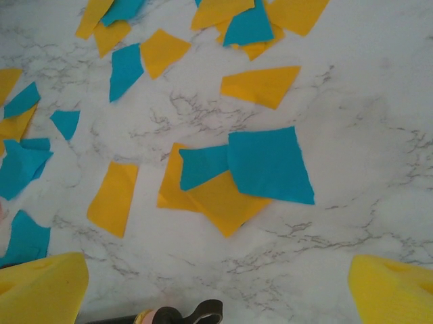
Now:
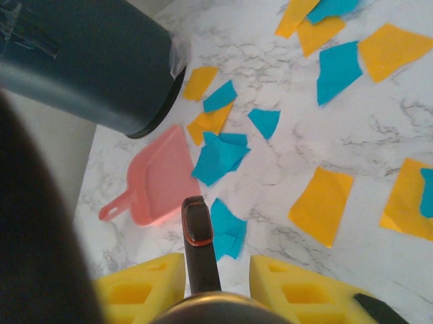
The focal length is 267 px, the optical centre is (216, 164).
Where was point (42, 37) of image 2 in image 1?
out of view
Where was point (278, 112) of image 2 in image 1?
[78, 112]
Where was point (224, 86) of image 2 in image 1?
[27, 89]
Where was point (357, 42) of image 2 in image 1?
[139, 44]
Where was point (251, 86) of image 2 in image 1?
[54, 87]
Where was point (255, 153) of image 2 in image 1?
[57, 156]
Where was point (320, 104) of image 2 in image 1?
[112, 101]
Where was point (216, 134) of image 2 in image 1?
[18, 141]
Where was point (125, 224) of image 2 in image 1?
out of view
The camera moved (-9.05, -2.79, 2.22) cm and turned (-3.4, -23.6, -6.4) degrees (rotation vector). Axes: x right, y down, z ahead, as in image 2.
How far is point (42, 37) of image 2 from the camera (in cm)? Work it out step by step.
Same point in image 1: out of view, so can't triangulate
Depth by eye ≈ 33.9 cm
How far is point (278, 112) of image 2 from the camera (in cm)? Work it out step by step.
Same point in image 1: (78, 112)
Lens distortion: small
With the camera's turn undone = (78, 112) rotated by (3.4, 23.6, 6.4) degrees = (204, 94)
Parallax in x = 204 − 278 = -74 px
Pixels from centre = 204 − 216 = -12 px
Depth = (focal length × move right − pixels from centre × move ahead) / parallax = (267 × (-9.05) − (-12) × 2.22) / (-74) = (-2416.35 − (-26.64)) / (-74) = -2389.71 / (-74) = 32.3 cm
